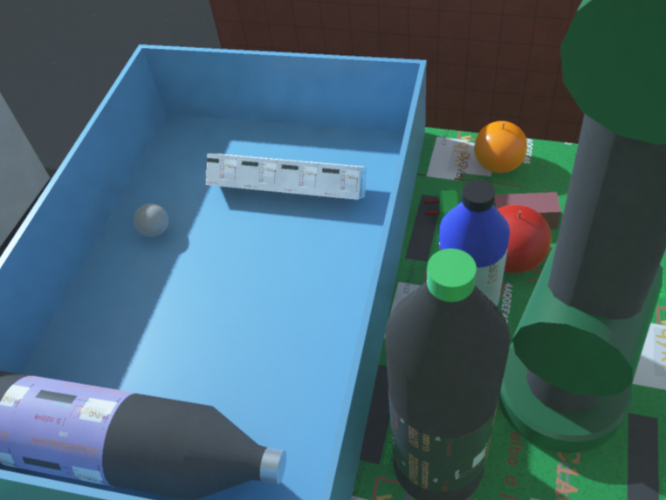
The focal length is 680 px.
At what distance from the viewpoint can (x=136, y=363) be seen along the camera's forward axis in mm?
764

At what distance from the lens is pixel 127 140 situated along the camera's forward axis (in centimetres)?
93.7

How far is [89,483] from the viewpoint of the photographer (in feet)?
2.232

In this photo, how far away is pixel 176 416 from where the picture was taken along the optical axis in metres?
0.623

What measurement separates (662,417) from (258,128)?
642mm

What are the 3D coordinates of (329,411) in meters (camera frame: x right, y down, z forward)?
(-0.004, 0.167, 0.705)

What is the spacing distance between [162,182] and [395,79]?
34.7 centimetres

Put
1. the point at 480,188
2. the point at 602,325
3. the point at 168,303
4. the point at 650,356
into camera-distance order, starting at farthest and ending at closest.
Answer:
the point at 168,303, the point at 650,356, the point at 480,188, the point at 602,325

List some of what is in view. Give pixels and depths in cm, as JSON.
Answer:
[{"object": "charger", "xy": [444, 202], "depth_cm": 84.2}, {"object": "bottle", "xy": [444, 380], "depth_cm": 45.5}, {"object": "box", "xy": [286, 175], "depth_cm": 86.7}]

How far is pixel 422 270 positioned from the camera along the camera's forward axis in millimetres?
811

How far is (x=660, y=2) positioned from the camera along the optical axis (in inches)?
12.30

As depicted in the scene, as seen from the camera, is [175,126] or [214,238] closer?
[214,238]

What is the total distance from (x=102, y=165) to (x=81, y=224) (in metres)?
0.086

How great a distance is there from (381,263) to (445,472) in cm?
20.6

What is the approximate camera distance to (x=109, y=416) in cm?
62.7

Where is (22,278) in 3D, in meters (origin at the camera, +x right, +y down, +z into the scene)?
(-0.342, 0.032, 0.753)

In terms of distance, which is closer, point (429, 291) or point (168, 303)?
point (429, 291)

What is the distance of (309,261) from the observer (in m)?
0.833
